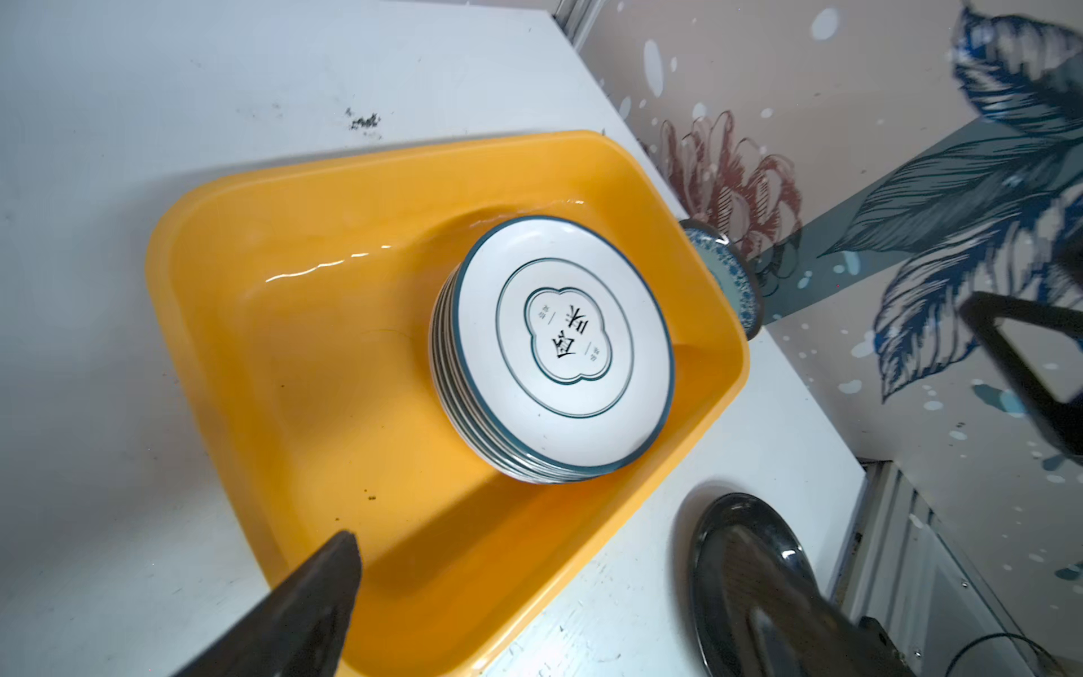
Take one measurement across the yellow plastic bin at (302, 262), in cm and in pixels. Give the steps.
Actual size ≈ 35.2 cm
Opposite edges: (222, 482), (704, 267)
Apparent size = √((704 − 222)² + (482 − 267)²) = 528 px
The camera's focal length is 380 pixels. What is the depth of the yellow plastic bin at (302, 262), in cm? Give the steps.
Distance from the camera = focal length × actual size ÷ apparent size = 380 × 35.2 ÷ 528 = 25.3 cm
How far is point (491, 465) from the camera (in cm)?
24.3
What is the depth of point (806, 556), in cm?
34.0
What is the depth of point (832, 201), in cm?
43.1
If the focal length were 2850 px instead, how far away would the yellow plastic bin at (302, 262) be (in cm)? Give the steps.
Distance from the camera = focal length × actual size ÷ apparent size = 2850 × 35.2 ÷ 528 = 190.0 cm
